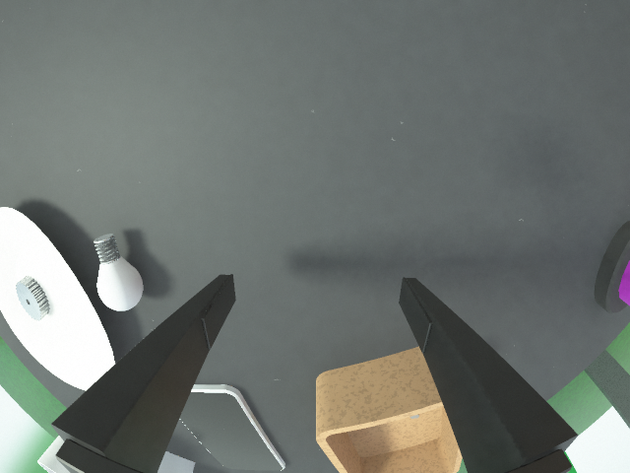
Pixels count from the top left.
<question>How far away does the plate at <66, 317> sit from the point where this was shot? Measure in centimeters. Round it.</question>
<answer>17 centimeters</answer>
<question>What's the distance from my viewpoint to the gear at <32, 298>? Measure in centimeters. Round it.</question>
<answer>15 centimeters</answer>
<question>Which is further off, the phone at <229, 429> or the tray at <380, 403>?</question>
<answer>The phone</answer>
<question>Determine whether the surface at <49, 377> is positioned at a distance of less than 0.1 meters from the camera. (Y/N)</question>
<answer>N</answer>
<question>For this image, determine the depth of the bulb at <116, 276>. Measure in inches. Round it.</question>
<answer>5 inches</answer>
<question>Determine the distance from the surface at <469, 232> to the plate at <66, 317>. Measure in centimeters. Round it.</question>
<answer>31 centimeters</answer>
